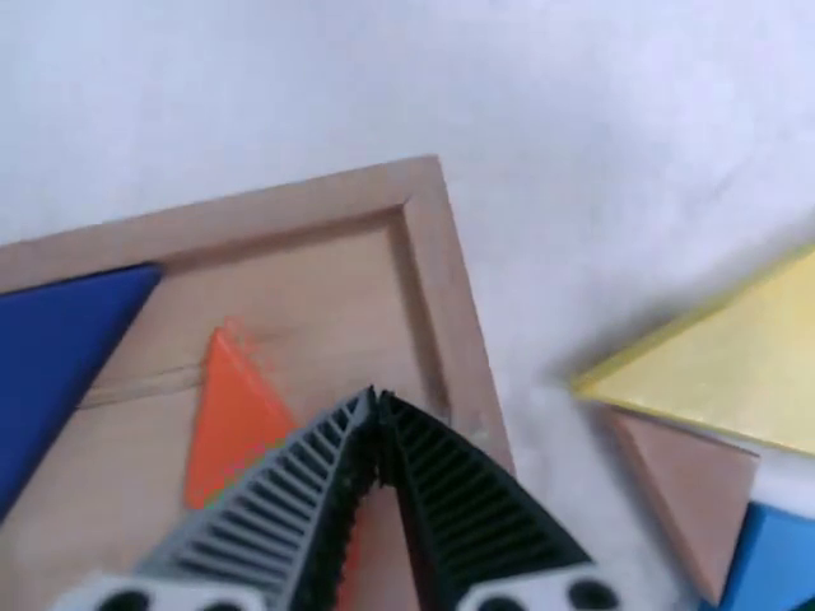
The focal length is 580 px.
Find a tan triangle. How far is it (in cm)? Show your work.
Position in the image: (688, 489)
Opposite edges: (653, 510), (753, 454)
Size in the image = √((753 - 653)² + (510 - 454)²) = 115 px
Physical size ≈ 2.5 cm
Distance = focal length × physical size / size in the image = 580 × 2.5 / 115 = 12.6 cm
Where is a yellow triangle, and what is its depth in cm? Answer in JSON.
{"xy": [732, 363], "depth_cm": 12.6}
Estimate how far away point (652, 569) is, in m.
0.14
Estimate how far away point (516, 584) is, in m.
0.08
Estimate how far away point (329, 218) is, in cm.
12.0
